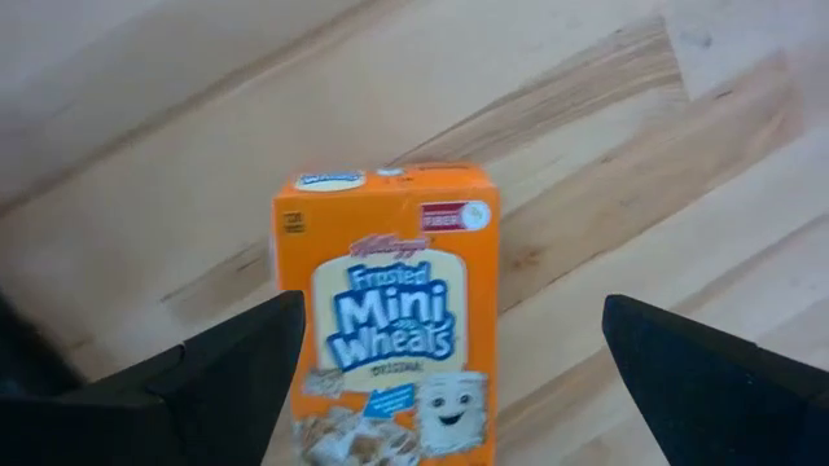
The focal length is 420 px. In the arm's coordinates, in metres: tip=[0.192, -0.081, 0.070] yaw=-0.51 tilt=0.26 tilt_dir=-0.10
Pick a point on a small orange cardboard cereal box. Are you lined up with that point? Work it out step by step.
Small orange cardboard cereal box: pixel (386, 232)
Going straight down, the gripper lands at: (429, 276)
Error right in the picture ≈ -0.014 m
Error up in the picture ≈ 0.014 m
Picture right, in the arm's axes = (cos(yaw), sin(yaw)) = (cos(-0.51), sin(-0.51)) = (0.873, -0.488)
Picture up, in the arm's axes = (-sin(yaw), cos(yaw)) = (0.488, 0.873)
Move = error right × picture right + error up × picture up = -0.014 × (0.873, -0.488) + 0.014 × (0.488, 0.873) = (-0.005, 0.019) m
Target = tip + move = (0.192, -0.081) + (-0.005, 0.019) = (0.187, -0.062) m
Length of the move = √((-0.005)² + 0.019²) = 0.01965 m
Lined up (within 0.02 m)? 0.01965 < 0.02, so yes
